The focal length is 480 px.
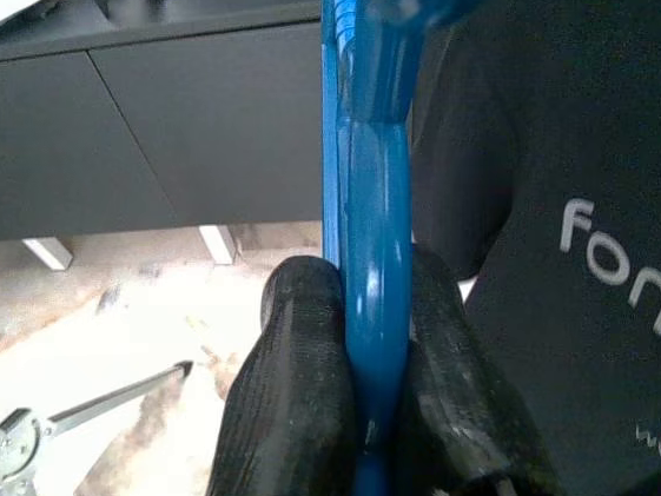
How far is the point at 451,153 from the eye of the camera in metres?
0.287

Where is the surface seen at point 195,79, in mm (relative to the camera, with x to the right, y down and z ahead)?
(-160, -199, 568)

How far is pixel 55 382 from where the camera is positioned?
0.893 m

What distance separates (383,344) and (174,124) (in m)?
0.626

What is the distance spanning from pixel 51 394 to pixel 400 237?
39.74 inches

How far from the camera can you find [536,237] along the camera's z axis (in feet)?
0.873

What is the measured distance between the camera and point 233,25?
1.680ft

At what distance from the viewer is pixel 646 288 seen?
217 millimetres

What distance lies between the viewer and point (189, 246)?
1055mm

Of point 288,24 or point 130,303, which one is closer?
point 288,24

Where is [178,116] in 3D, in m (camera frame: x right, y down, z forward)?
(-0.194, -0.169, 0.615)

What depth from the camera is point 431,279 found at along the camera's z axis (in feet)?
0.247

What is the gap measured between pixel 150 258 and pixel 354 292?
1.060 m

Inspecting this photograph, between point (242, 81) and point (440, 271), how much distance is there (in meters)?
0.541

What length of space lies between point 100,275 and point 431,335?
1098 millimetres

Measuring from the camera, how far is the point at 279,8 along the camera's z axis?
49.7cm

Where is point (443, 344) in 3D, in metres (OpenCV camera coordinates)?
(0.015, 0.013, 0.064)

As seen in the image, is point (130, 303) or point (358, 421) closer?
point (358, 421)

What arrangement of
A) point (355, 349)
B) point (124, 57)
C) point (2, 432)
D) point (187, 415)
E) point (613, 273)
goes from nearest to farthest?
1. point (355, 349)
2. point (613, 273)
3. point (2, 432)
4. point (124, 57)
5. point (187, 415)

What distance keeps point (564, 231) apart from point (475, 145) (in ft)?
0.217

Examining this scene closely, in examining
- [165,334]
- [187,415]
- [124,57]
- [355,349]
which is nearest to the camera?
[355,349]

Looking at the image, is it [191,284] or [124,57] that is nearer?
[124,57]

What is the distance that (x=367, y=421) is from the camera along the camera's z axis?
0.213 feet
